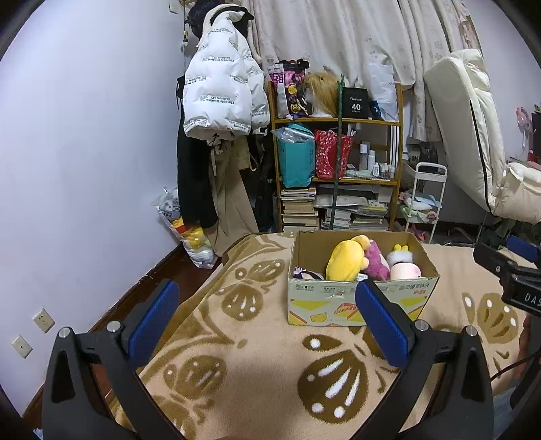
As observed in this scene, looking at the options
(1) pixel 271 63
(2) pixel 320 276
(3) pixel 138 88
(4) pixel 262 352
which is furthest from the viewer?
(1) pixel 271 63

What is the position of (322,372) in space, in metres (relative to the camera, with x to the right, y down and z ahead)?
(0.081, 0.226, 0.243)

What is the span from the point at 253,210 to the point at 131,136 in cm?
80.2

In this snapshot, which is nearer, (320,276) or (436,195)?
(320,276)

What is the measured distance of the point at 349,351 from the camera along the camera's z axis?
0.264 metres

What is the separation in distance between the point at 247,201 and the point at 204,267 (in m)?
0.483

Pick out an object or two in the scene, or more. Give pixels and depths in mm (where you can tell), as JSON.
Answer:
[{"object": "plastic bag", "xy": [189, 230], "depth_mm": 1079}, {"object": "wooden shelf", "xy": [360, 121], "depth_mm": 886}, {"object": "white puffer jacket", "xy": [220, 88], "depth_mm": 665}, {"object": "cardboard box", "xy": [327, 303], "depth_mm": 286}, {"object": "beige patterned blanket", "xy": [256, 369], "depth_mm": 262}, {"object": "cream chair", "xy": [473, 135]}]

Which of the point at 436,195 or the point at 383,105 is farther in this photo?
the point at 436,195

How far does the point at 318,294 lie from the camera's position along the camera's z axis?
0.280 m

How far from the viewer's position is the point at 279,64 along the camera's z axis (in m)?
0.804

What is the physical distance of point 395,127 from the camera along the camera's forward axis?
3.119 ft

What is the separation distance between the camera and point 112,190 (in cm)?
78.0

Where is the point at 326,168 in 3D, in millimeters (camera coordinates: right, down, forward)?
(306, -271, 1041)

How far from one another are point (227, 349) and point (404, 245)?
0.397m

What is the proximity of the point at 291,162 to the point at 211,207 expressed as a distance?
47.4 centimetres

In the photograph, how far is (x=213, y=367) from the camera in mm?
271

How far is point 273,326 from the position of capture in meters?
0.338

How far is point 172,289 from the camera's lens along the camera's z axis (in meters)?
0.095
